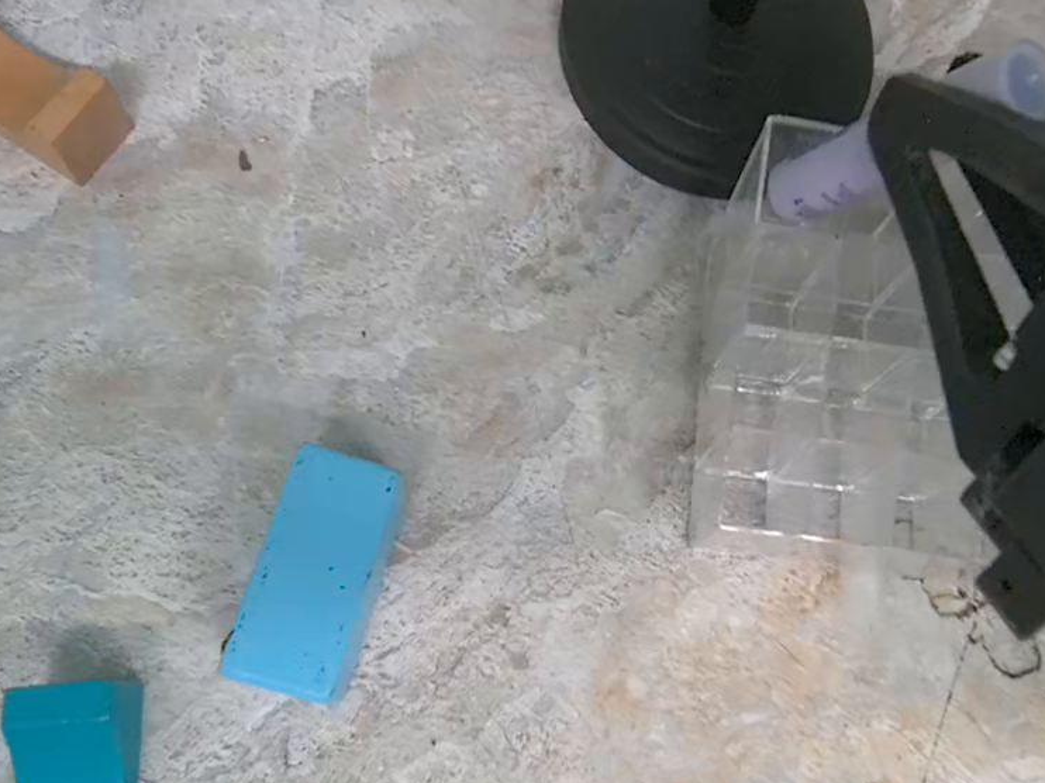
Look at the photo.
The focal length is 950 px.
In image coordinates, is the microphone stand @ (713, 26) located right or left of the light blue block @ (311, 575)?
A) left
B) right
B
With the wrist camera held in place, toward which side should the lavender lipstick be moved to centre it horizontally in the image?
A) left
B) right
A
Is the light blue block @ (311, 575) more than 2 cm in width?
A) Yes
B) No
A
